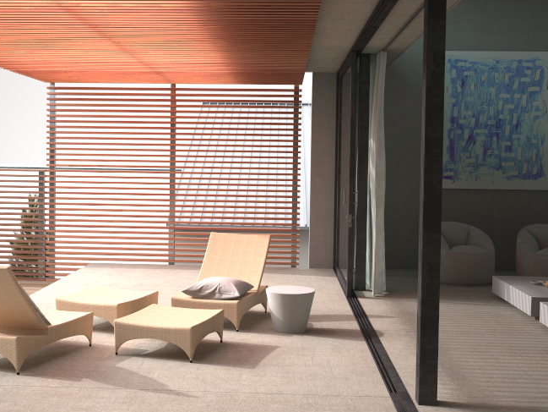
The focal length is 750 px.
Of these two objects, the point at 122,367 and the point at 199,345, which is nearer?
the point at 122,367

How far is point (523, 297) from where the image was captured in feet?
26.5

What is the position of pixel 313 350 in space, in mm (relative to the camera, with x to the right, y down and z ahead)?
(340, 1243, 6490)

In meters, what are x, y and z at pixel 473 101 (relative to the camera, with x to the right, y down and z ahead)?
(2.97, -1.57, 11.24)

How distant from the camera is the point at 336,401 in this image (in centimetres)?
514

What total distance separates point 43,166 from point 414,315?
48.1ft

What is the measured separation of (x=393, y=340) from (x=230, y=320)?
152 cm

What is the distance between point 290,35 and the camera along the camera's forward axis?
679 centimetres

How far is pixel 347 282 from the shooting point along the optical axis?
8928mm

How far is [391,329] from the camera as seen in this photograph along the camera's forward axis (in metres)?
7.29

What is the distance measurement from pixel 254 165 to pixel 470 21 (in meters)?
6.67

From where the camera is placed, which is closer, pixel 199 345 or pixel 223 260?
pixel 199 345

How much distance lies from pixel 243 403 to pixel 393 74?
24.0ft

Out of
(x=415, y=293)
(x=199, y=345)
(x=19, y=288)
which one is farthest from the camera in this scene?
(x=415, y=293)

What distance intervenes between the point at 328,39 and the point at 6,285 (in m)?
4.46

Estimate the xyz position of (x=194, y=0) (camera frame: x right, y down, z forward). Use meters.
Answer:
(-0.57, -1.48, 5.34)

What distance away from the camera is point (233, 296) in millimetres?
7149

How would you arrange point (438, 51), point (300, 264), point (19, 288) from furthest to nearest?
point (300, 264) → point (19, 288) → point (438, 51)

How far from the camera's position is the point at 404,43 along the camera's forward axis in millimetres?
8445

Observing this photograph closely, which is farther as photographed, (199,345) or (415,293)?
(415,293)

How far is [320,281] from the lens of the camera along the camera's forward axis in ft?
33.6

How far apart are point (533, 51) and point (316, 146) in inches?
138

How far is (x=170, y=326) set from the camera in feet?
19.8
